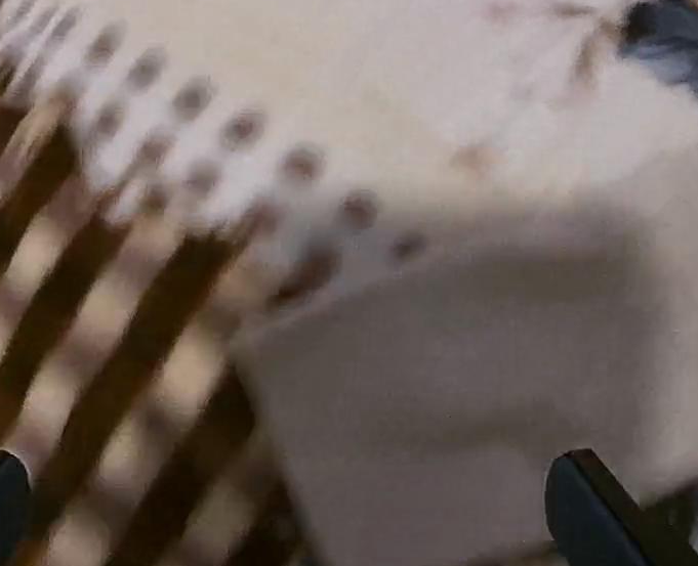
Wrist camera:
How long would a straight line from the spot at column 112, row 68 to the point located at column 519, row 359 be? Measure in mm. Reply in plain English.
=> The distance of the spot at column 112, row 68 from the point located at column 519, row 359 is about 142 mm.
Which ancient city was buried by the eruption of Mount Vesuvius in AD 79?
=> Pompeii
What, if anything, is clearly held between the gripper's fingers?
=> Nothing is clearly held
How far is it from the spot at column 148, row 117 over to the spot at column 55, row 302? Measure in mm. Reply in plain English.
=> The segment joining the spot at column 148, row 117 and the spot at column 55, row 302 has a length of 59 mm.
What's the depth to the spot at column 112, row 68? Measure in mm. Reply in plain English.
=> Seen from the camera, the spot at column 112, row 68 lies at a depth of 171 mm.
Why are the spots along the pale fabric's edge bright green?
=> They aren't green; they're dark brownish-grey
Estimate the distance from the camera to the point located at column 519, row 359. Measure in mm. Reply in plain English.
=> The point located at column 519, row 359 lies at roughly 155 mm from the camera.
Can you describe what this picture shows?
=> It is a blurry close-up of pale fabric with a dotted, lace-like edge and a plain greyish-beige piece lying over a surface with dark brown slats or stripes, with dark gripper tips at the bottom.
